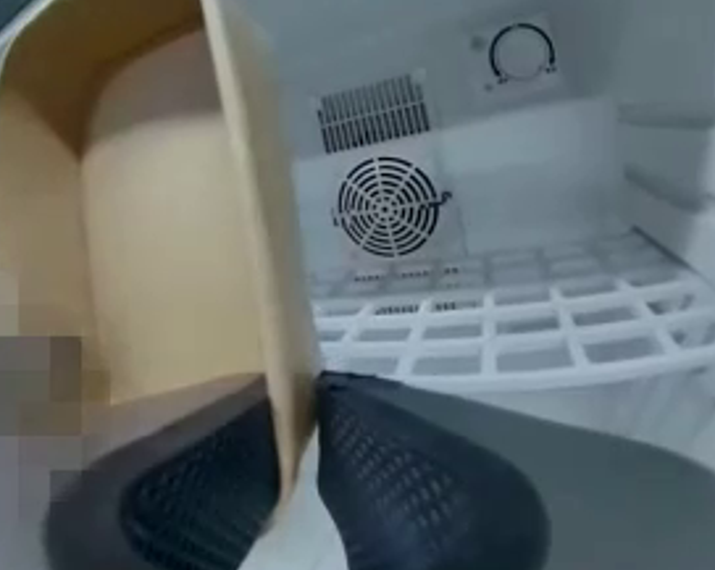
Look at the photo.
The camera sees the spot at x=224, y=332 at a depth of 5in.
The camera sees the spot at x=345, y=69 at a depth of 11in.
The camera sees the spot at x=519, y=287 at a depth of 9in.
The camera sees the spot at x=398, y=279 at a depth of 12in.
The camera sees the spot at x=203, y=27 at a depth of 4in.
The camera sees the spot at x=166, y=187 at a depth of 5in.
